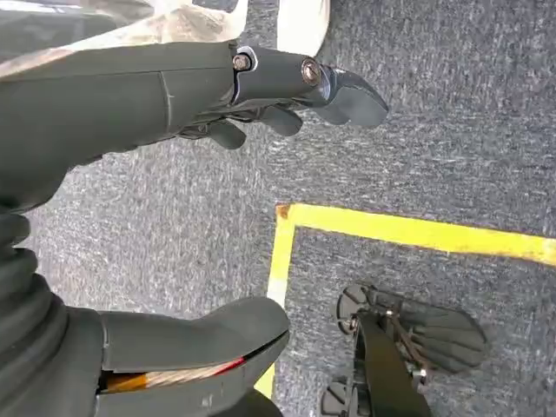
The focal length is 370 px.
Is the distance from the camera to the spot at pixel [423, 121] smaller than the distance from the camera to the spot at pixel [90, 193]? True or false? True.
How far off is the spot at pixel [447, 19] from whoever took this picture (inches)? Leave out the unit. 22.7
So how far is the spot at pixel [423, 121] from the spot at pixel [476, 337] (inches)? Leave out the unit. 13.4
